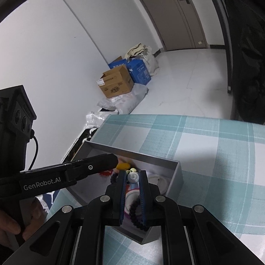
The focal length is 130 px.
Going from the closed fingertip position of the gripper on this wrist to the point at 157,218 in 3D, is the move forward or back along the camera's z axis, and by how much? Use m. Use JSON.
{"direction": "back", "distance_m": 0.063}

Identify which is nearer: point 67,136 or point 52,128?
point 52,128

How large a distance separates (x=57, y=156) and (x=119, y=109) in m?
0.672

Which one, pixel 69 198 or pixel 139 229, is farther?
pixel 69 198

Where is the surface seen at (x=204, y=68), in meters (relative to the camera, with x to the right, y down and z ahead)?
(0.810, -0.736, 1.116)

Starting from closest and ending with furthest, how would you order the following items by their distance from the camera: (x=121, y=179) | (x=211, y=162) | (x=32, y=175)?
1. (x=32, y=175)
2. (x=121, y=179)
3. (x=211, y=162)

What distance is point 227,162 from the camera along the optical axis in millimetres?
147

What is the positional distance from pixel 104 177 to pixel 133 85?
106.1cm

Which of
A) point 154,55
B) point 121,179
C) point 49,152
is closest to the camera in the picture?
point 121,179

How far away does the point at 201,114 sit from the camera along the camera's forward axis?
76.1 cm

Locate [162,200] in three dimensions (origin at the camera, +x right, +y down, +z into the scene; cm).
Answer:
(2.0, 4.6, 7.4)

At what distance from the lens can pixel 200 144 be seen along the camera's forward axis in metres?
0.192

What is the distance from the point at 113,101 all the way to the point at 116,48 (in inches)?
29.43

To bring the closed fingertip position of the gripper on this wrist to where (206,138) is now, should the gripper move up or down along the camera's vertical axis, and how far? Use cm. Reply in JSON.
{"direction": "up", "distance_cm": 3.6}

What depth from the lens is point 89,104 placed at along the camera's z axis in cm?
111.8

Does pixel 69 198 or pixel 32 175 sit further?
pixel 69 198

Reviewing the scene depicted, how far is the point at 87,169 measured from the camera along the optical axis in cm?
10.8

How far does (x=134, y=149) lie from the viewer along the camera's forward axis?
250mm

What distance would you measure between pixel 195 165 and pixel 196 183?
3.1cm

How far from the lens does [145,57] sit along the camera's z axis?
1220 millimetres

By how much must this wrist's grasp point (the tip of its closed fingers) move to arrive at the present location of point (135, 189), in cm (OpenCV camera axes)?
(0.3, 3.5, 4.0)

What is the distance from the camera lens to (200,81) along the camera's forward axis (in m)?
0.987

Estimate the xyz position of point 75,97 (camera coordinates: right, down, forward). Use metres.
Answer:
(-0.498, -0.315, 0.996)

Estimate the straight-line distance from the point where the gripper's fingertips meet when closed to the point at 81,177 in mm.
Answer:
55

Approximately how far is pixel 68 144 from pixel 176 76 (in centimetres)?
127.2

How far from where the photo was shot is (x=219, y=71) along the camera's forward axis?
38.37 inches

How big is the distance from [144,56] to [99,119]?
0.849m
